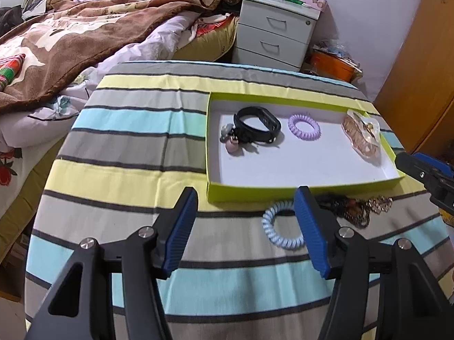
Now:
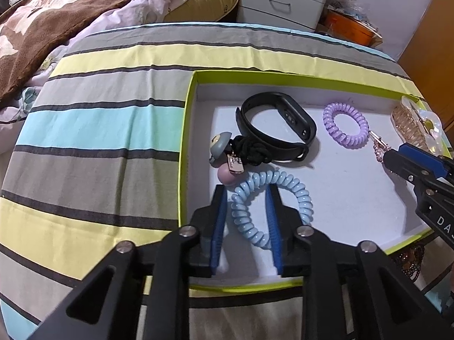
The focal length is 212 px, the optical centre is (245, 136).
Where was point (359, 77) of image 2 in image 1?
[320, 100]
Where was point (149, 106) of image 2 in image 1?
[181, 112]
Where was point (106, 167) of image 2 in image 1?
[154, 141]
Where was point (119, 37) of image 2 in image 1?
[151, 67]
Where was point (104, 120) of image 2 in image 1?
[150, 117]
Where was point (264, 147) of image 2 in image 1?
[249, 133]
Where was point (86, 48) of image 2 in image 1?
[125, 72]
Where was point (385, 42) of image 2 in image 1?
[366, 76]
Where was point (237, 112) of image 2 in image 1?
[234, 116]
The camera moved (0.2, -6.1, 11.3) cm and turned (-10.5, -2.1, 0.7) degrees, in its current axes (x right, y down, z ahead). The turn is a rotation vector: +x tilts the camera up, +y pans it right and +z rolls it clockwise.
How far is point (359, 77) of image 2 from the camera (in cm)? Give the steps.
In image 1: (320, 100)
Lens distortion: too large to triangulate
Depth ≈ 25.8 cm
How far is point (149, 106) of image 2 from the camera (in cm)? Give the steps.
In image 1: (181, 112)
Lens distortion: too large to triangulate
Depth ≈ 17.0 cm
